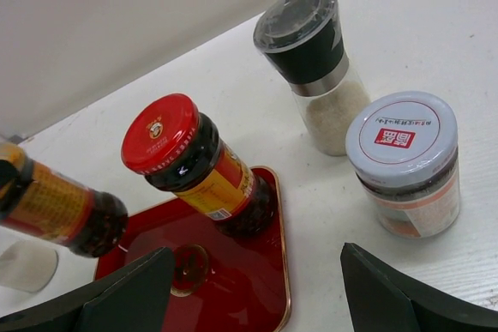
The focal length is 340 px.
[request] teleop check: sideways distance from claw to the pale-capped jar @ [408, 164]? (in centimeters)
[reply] Something like 8.0 cm right.
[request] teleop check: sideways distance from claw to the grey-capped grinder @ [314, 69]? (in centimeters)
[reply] Something like 3.9 cm right.
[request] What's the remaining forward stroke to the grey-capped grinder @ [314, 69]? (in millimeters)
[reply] The grey-capped grinder @ [314, 69]: 147 mm.
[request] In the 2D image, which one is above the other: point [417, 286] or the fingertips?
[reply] The fingertips appear above point [417, 286] in the 2D image.
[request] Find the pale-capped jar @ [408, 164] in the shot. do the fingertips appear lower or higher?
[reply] In the shot, the fingertips appear lower than the pale-capped jar @ [408, 164].
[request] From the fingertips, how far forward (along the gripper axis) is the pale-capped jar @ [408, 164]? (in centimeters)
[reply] Approx. 5.2 cm.
